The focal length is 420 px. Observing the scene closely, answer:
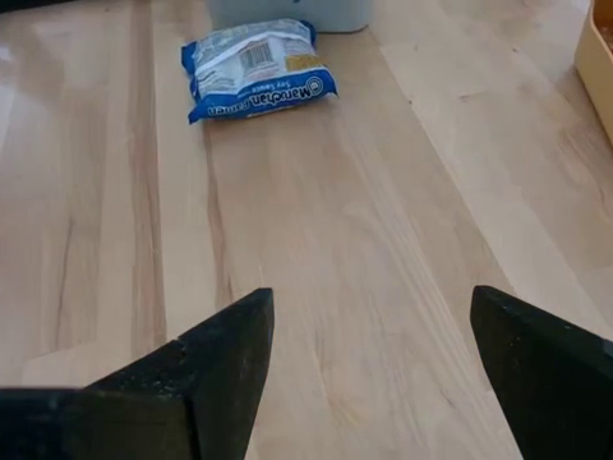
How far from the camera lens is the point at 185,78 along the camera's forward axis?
0.426 meters

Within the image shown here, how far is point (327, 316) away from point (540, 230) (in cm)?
17.0

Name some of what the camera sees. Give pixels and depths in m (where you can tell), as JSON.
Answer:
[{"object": "packet", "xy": [256, 67], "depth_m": 0.365}, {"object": "grey bin", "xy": [291, 10]}]

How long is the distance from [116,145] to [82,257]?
11.6cm

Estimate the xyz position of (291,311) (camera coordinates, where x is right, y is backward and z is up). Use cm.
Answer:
(-0.9, -27.9, -5.5)

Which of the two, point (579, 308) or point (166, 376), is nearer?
point (166, 376)

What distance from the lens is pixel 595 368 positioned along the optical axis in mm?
60

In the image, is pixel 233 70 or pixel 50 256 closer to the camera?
pixel 50 256

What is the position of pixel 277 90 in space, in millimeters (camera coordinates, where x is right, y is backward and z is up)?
(-25, -366, 123)

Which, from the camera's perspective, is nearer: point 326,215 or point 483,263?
point 483,263

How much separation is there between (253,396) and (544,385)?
58 mm

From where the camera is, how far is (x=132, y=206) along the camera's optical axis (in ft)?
1.118

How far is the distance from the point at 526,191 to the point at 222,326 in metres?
0.305

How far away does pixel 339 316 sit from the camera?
274 millimetres

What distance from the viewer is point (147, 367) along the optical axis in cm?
6.5

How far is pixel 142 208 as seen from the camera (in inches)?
13.31

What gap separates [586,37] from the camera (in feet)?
1.155

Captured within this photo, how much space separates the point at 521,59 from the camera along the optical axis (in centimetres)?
40.1
